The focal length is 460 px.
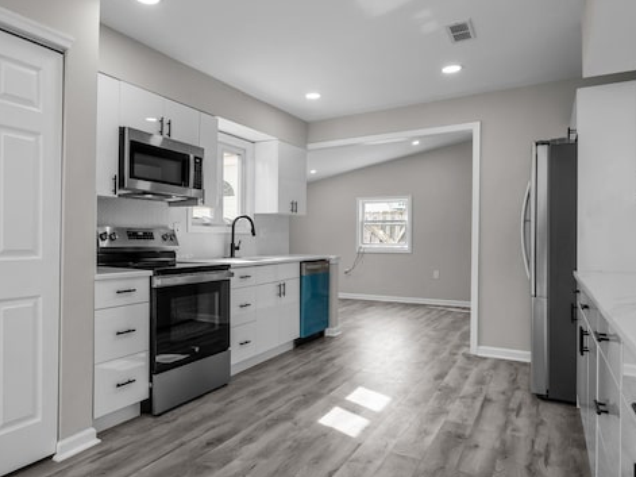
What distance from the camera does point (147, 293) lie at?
268 cm

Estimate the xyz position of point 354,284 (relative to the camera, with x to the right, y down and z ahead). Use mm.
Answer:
(649, 842, 8498)

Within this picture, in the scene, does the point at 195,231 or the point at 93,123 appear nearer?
the point at 93,123

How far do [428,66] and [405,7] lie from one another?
1056 millimetres

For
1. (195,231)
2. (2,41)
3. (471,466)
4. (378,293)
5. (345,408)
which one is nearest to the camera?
(2,41)

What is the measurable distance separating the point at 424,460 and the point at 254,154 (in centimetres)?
349

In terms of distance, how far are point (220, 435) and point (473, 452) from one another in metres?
1.32

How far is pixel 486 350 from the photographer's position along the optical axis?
441cm

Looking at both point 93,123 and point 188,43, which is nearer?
point 93,123

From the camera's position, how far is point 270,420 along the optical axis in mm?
2704

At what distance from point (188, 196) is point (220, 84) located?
4.11ft

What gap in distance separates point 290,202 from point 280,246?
0.61 m

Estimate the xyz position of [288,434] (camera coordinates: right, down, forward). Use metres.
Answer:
(-0.17, 1.08, 2.53)

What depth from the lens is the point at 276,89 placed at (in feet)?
14.0

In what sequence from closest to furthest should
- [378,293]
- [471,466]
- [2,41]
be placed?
[2,41], [471,466], [378,293]

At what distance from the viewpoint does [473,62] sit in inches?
147

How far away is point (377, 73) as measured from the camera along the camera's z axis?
391 centimetres

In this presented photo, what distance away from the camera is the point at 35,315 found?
205 centimetres

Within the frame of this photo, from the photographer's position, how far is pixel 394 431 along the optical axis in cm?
262

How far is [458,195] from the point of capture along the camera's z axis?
7759 mm

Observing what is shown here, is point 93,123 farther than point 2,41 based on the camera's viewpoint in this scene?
Yes

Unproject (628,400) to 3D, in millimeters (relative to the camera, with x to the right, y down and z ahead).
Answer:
(768, 403, 1215)

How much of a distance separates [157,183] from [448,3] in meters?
2.14
